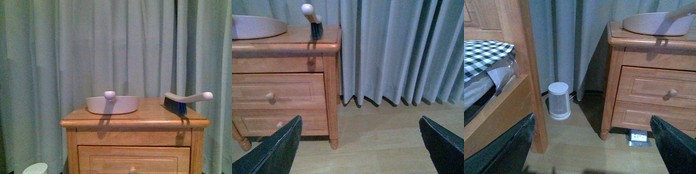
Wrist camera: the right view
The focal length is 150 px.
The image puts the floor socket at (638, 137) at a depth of 0.68 metres.
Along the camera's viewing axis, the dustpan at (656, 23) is 0.43 metres out.
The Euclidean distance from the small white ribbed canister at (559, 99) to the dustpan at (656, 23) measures 0.57 metres.
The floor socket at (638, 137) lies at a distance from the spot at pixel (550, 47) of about 0.64 metres.
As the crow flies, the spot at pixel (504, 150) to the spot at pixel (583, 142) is 0.69 metres.
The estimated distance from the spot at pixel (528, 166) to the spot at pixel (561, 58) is 0.55 metres.
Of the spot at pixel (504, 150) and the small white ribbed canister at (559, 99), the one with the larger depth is the small white ribbed canister at (559, 99).
